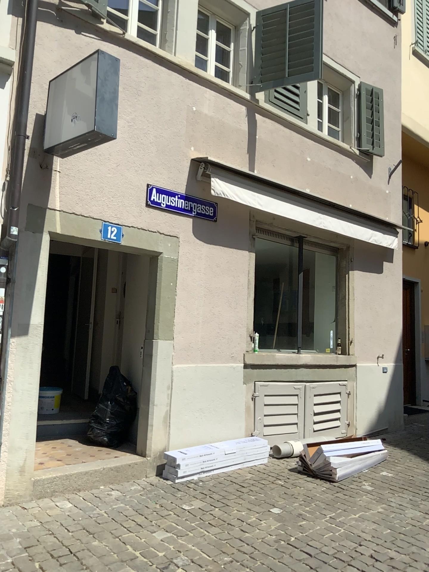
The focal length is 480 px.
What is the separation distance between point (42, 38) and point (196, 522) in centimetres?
399

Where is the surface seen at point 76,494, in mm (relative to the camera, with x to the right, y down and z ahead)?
(-1116, 1677, 3811)

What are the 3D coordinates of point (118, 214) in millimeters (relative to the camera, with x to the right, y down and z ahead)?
(-880, -634, 4320)

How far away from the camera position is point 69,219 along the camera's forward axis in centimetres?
402

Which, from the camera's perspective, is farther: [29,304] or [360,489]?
[360,489]

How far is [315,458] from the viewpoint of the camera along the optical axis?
4.60 m

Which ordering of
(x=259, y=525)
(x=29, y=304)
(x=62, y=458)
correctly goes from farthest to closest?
(x=62, y=458) > (x=29, y=304) > (x=259, y=525)

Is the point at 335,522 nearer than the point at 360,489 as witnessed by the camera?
Yes

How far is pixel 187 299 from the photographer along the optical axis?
4.82 metres

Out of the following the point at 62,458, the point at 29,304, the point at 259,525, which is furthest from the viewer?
the point at 62,458

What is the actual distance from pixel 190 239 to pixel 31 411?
221 centimetres

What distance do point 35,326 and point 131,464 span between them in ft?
5.35

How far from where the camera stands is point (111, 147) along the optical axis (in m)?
4.29

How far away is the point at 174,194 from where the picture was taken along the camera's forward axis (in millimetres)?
4715

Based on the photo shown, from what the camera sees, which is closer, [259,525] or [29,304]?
[259,525]

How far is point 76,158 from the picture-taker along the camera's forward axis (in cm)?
402

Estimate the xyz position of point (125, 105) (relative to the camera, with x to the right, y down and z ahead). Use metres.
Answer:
(-0.83, -1.65, 4.39)

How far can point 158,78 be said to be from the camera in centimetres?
472

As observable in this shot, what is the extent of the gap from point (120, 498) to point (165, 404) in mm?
1005

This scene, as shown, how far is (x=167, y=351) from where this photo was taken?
461 centimetres

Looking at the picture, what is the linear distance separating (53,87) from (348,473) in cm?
435

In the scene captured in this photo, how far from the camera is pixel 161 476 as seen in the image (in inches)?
171

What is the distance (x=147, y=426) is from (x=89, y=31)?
3664mm
